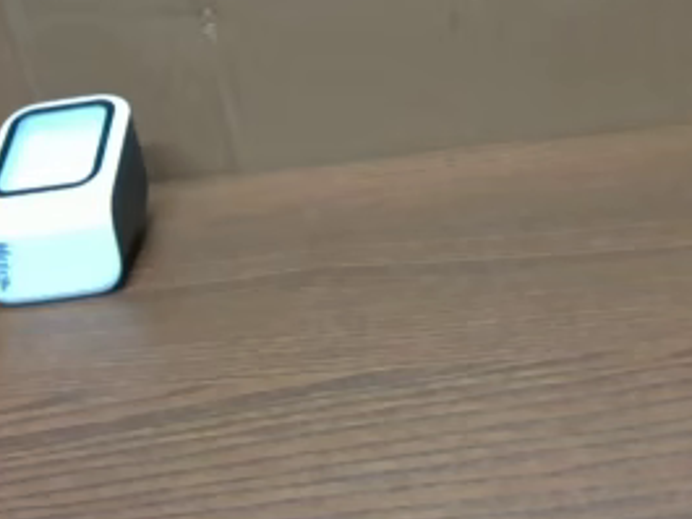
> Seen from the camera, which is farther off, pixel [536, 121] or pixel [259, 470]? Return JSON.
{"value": "pixel [536, 121]"}
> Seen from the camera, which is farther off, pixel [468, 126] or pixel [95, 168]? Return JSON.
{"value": "pixel [468, 126]"}
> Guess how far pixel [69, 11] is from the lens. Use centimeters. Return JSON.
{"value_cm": 61.3}
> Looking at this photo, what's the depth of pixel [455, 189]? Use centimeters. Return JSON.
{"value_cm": 57.3}
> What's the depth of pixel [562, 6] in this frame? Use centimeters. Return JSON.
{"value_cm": 57.2}
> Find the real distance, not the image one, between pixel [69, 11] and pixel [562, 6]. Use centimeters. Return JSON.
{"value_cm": 35.7}
